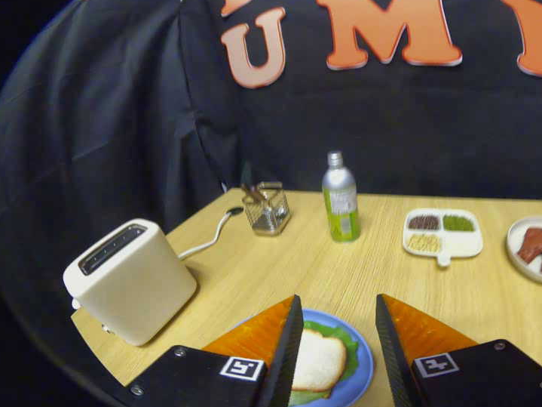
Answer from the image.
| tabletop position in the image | x=497, y=309 |
